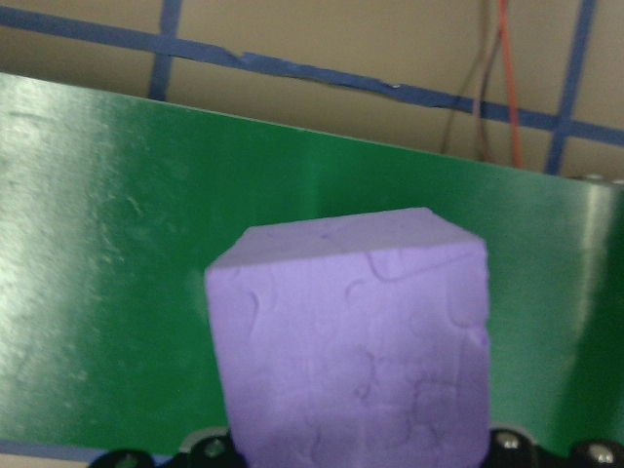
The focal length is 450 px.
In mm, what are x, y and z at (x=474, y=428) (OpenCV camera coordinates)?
(36, 45, 103)

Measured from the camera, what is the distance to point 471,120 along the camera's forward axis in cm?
26.8

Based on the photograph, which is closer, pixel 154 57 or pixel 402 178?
pixel 402 178

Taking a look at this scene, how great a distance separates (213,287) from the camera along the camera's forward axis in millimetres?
99

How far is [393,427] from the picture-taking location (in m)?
0.104

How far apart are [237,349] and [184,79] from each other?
0.625 feet

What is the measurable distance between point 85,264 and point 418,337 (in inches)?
5.82

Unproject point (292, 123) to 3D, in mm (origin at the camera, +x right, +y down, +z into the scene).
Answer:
(-14, -62, 256)

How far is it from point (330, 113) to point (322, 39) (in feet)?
0.134

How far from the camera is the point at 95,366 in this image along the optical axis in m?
0.191

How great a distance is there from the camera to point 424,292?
0.328 feet

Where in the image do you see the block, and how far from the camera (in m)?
(356, 336), 0.101 m

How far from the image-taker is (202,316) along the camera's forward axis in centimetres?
19.6

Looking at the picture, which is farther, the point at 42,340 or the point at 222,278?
the point at 42,340

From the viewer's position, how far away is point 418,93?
262mm

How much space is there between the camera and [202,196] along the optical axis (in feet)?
0.624

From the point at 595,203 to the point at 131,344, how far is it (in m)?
0.218
